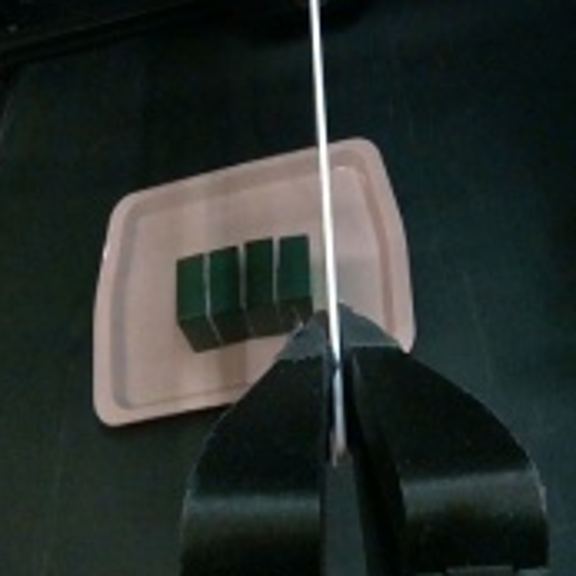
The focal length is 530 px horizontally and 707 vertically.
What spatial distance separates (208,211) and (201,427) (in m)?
0.14

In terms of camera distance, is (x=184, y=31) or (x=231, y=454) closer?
(x=231, y=454)

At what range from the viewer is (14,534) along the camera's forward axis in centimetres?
34.5

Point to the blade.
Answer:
[321, 148]

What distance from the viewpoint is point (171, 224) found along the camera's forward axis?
42.3cm

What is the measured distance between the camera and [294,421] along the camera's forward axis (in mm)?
91

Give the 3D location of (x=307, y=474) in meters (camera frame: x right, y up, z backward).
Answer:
(0.003, -0.021, -0.078)

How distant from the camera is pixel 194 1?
52.3 centimetres

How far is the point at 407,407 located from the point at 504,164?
13.63 inches

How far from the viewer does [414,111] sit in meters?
0.43

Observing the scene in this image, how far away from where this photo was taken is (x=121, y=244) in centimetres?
41.6

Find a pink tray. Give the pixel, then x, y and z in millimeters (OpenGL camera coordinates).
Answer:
(148, 347), at (-100, -32, -380)

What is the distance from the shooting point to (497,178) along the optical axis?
38.9 cm

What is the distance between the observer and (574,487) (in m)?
0.29

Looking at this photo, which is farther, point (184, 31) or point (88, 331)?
point (184, 31)

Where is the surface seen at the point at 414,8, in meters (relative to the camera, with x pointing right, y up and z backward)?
(0.120, 0.199, -0.485)

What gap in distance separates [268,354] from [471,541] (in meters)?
0.29

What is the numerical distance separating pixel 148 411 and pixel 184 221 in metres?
0.12

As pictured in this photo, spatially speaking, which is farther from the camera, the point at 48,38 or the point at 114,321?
the point at 48,38
